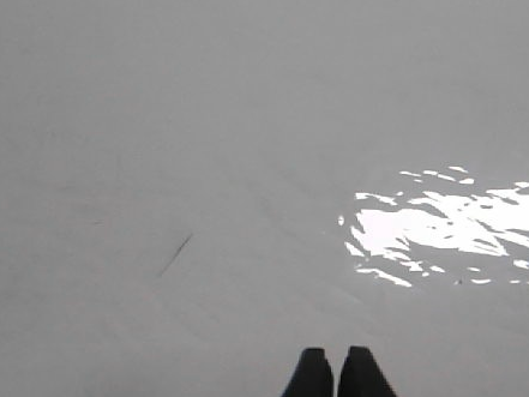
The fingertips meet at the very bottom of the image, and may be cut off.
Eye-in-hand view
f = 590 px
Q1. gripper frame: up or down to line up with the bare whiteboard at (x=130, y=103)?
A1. up

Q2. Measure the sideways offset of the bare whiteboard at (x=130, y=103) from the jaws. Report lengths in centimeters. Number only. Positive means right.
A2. -7.3

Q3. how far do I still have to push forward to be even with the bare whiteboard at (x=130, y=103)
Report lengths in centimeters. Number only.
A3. 12.3

